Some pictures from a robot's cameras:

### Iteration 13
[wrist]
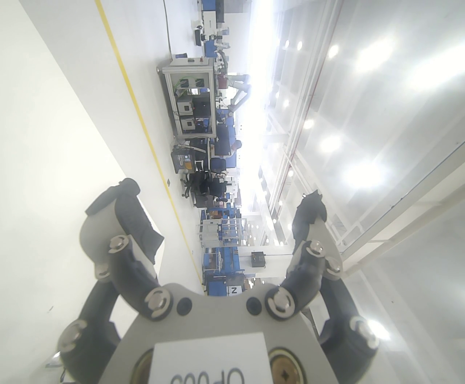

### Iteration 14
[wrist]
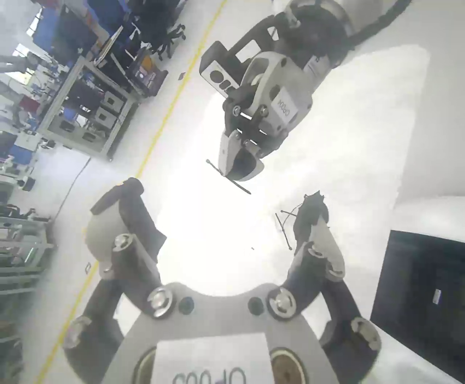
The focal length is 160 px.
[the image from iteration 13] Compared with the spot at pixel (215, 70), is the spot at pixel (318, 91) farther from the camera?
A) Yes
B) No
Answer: A)
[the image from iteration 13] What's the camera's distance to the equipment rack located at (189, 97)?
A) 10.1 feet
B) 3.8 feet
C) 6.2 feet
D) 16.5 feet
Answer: A)
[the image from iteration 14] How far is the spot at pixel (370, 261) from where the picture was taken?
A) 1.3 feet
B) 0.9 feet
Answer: B)
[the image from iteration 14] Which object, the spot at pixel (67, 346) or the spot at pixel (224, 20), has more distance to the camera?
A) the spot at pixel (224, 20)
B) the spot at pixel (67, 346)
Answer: A)
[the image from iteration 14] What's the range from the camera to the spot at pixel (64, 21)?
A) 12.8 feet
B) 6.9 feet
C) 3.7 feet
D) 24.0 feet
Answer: B)
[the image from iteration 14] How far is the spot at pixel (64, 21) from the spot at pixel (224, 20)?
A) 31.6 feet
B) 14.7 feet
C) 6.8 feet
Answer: C)
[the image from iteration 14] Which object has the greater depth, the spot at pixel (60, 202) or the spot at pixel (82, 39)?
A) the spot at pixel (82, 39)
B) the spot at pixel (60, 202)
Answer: B)
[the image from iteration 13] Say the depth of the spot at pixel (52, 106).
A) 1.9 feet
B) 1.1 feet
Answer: B)
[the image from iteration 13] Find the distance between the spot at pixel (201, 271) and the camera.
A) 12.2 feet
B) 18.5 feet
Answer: B)
